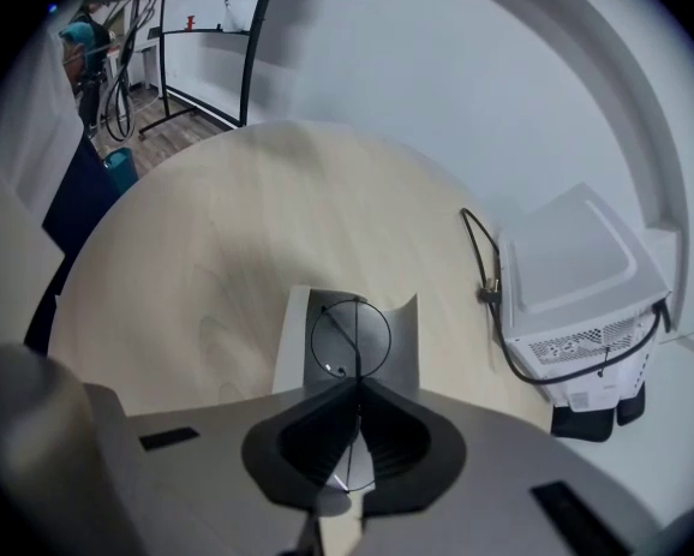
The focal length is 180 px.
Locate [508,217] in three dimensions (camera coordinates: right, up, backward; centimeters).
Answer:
(68.5, 27.0, -59.9)

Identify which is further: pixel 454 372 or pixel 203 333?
pixel 454 372

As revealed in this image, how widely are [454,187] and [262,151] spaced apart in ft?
1.38

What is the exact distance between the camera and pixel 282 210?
17.1cm

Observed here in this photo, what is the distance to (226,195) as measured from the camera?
0.15 metres

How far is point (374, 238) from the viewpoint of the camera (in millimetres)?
203

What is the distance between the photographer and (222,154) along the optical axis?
6.69 inches

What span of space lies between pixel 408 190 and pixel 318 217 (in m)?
0.18

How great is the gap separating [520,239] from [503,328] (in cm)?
20.3

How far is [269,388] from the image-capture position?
0.365 ft

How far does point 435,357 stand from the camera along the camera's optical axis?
174 mm

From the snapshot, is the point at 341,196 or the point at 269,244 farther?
the point at 341,196

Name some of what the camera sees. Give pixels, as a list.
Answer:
- glasses case (293,344)

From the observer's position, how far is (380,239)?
206mm

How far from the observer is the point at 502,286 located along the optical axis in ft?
0.86

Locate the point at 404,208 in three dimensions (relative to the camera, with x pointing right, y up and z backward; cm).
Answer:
(8.3, 10.3, -25.2)

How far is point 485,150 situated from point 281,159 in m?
0.73

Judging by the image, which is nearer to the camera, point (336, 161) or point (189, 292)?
point (189, 292)
